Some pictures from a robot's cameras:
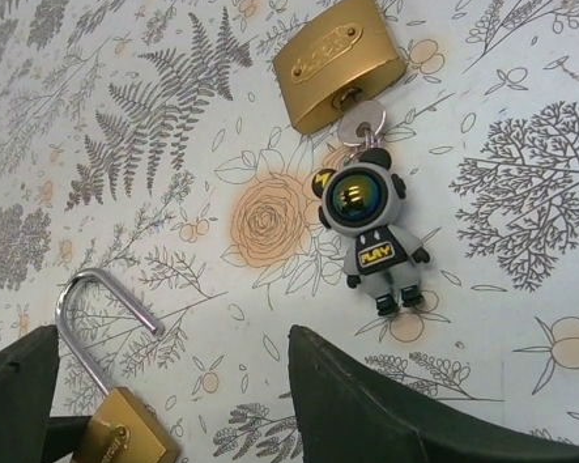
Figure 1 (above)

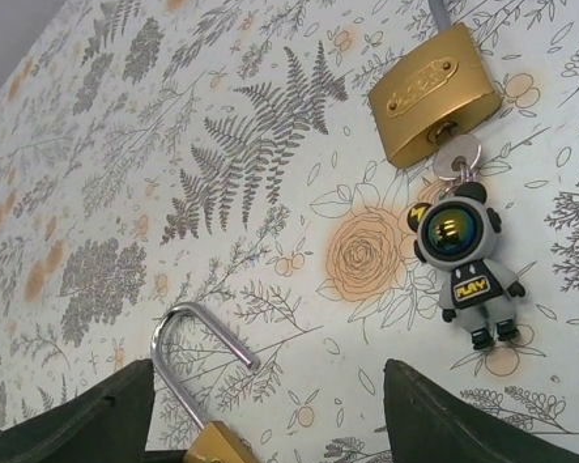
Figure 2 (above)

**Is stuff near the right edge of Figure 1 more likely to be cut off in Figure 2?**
yes

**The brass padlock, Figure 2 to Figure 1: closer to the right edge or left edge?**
left edge

